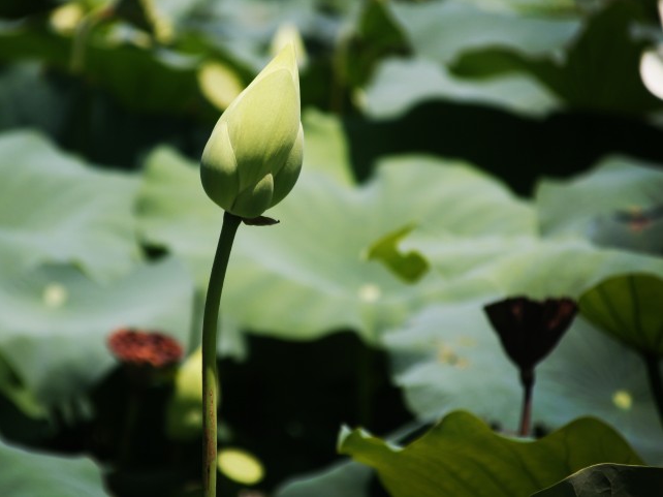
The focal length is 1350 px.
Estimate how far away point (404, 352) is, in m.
1.243
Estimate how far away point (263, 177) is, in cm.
86.1
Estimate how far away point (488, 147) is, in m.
1.738
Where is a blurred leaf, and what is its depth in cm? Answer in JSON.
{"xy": [57, 316], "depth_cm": 138.6}
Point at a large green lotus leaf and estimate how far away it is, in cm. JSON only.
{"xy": [325, 242], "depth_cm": 150.1}
